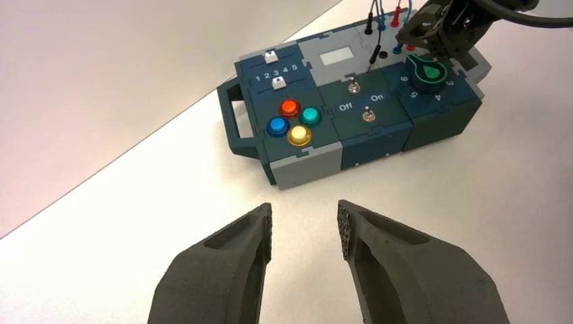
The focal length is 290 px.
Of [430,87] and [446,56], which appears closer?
[446,56]

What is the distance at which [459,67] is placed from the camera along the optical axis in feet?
1.39

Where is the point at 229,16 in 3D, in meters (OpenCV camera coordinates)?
(-0.095, -0.247, 0.488)

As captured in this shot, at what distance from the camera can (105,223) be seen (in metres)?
0.47

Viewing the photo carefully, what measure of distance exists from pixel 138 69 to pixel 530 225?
608mm

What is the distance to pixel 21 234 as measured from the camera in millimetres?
483

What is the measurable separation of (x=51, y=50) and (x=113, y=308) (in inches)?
13.90

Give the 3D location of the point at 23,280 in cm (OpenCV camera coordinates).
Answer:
(-40.5, 18.1, 44.7)

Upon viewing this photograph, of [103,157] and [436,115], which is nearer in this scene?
[436,115]

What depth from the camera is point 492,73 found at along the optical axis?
1.689 ft

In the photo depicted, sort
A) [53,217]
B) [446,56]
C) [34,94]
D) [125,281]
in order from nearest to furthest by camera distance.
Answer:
1. [446,56]
2. [34,94]
3. [125,281]
4. [53,217]

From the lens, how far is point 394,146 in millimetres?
429

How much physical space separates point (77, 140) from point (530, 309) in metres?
0.67

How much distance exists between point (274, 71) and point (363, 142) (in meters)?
0.18

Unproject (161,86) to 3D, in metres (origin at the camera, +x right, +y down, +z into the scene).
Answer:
(-0.210, -0.130, 0.489)

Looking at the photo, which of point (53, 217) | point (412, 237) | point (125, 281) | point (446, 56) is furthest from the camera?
point (53, 217)

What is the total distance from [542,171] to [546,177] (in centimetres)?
1.1

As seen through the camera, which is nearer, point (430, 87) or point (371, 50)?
point (430, 87)

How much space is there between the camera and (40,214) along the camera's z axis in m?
0.50

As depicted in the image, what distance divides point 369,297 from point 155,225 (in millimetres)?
429

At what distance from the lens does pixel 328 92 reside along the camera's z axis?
429 mm

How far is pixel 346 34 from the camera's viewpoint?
479 millimetres

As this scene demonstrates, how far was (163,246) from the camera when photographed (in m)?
0.44
